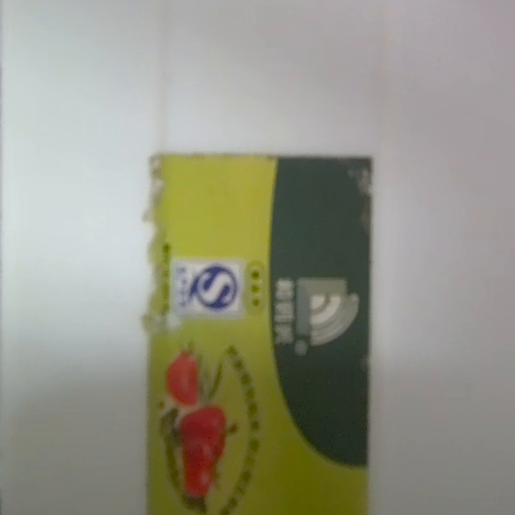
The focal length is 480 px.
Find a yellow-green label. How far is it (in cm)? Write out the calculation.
Position in the image: (261, 245)
Edge pixels: (149, 392), (367, 394)
Size in pixels = sqrt((367 - 149)^2 + (394 - 392)^2) = 218 px
Physical size: about 2.8 cm
Depth = focal length * physical size / size in pixels = 480 * 2.8 / 218 = 6.2 cm
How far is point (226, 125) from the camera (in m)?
0.061
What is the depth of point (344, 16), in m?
0.062
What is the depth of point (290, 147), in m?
0.061
